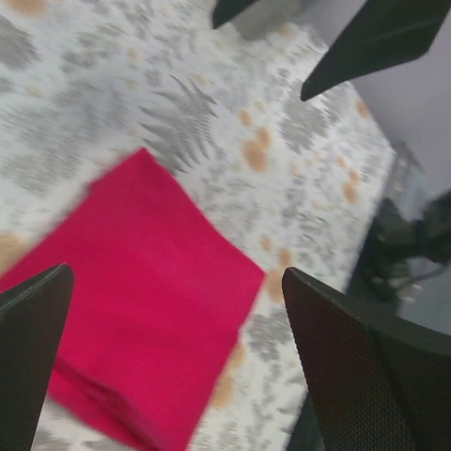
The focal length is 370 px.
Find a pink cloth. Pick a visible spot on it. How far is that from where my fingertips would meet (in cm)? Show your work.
Where the fingertips would meet: at (174, 273), depth ~ 14.9 cm
Pink cloth: at (164, 288), depth ~ 35.5 cm
Ahead = object depth - fingertip depth = 35.5 - 14.9 = 20.6 cm
Right of the fingertips ~ -1.1 cm
Down from the fingertips ~ 4.0 cm
Total distance = sqrt(ahead**2 + right**2 + down**2) = sqrt(20.6**2 + (-1.1)**2 + 4.0**2) = 21.0 cm
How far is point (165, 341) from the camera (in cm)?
33.8
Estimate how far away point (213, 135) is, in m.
0.456
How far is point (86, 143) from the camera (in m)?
0.353
